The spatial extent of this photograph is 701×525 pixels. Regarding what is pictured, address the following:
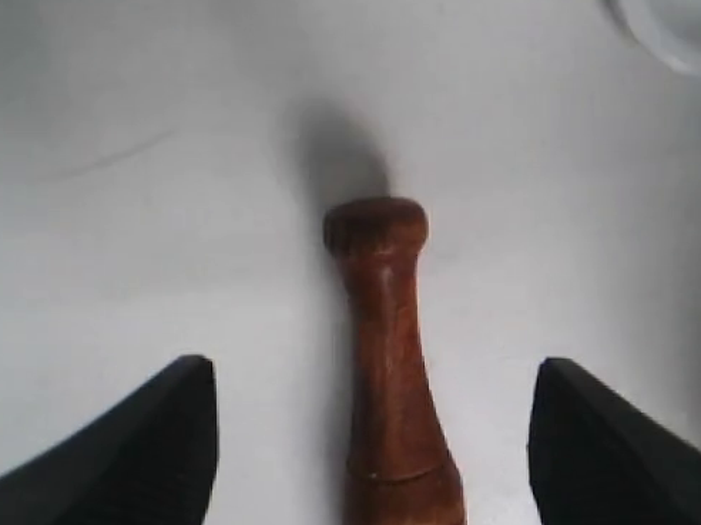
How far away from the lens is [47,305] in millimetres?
169

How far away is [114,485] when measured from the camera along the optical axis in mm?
78

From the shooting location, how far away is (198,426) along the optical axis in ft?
0.355

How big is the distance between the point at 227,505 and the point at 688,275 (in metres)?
0.140

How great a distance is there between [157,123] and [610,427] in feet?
0.394

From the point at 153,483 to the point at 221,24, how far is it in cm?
11.0

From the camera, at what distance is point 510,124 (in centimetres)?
17.9

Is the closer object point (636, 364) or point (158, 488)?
point (158, 488)

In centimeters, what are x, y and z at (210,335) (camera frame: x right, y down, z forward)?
(-3.5, 1.8, 17.7)

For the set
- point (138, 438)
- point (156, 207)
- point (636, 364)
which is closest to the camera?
point (138, 438)

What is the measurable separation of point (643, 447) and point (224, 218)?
0.373 ft

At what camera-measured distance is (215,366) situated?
179mm

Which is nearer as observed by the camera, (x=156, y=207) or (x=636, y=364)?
(x=156, y=207)

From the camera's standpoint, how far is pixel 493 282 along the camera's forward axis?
18.7cm

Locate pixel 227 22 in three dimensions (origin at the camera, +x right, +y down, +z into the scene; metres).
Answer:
(-0.028, -0.056, 0.163)

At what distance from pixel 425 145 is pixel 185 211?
0.201 feet

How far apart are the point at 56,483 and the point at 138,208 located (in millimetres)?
100

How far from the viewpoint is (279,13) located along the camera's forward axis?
0.164m

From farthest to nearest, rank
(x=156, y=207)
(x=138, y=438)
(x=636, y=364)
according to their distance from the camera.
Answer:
(x=636, y=364)
(x=156, y=207)
(x=138, y=438)

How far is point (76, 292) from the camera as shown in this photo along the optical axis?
16.9 centimetres

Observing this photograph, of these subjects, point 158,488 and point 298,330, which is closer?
point 158,488

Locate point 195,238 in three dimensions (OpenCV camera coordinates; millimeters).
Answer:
(-37, -6, 171)

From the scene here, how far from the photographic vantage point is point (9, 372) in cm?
17.1
